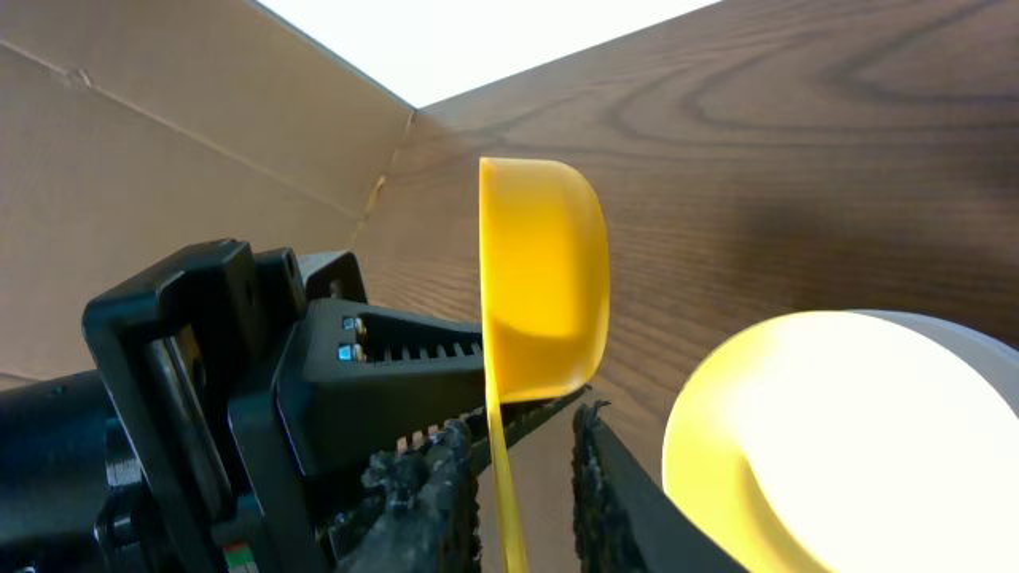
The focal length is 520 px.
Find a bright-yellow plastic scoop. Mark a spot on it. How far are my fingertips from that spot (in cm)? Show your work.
Where the fingertips would meet: pixel (503, 473), depth: about 9.5 cm
Bright-yellow plastic scoop: pixel (543, 223), depth: about 10.7 cm
Ahead = object depth - fingertip depth = 10.7 - 9.5 = 1.2 cm
Right of the fingertips: about 0.8 cm
Down from the fingertips: about -4.7 cm
Distance = sqrt(ahead^2 + right^2 + down^2) = sqrt(1.2^2 + 0.8^2 + (-4.7)^2) = 4.9 cm
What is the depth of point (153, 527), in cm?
10.7
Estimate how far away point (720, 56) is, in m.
0.407
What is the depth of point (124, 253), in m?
0.717
